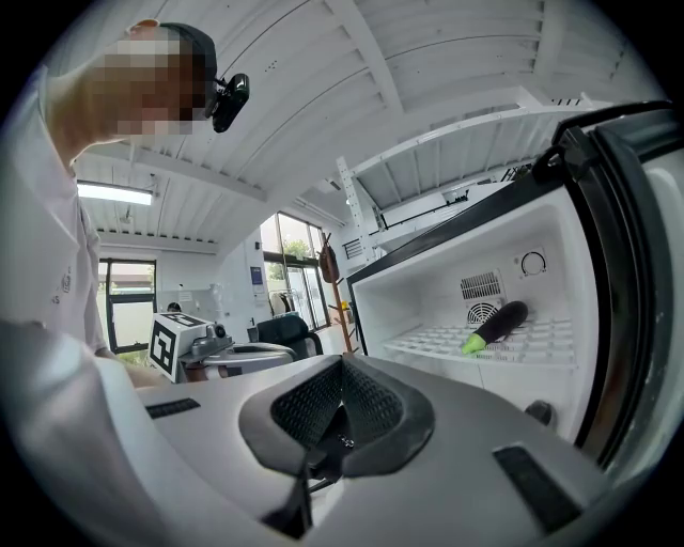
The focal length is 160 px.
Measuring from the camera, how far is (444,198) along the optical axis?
15.754ft

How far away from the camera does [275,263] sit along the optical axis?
13.825ft

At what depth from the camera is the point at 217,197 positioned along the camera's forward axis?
172.5 cm

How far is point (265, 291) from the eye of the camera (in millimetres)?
3658

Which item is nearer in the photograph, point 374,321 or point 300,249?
point 374,321

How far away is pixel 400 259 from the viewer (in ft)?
0.76

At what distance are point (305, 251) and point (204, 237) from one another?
10.461ft

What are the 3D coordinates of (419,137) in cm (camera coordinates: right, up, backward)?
(37.2, 67.1, -60.9)

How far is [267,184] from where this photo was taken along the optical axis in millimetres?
1833

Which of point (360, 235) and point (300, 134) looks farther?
point (300, 134)

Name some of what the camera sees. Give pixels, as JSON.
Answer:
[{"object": "eggplant", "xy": [493, 327]}]

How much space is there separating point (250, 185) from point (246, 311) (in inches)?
97.72

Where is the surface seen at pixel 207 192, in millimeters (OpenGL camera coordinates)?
(-1748, 1045, -1586)

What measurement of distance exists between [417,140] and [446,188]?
24.04 inches

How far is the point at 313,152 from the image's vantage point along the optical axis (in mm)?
1540

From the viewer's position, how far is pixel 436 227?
16.6 cm

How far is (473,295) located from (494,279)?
59 mm

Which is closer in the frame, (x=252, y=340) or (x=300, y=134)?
(x=300, y=134)
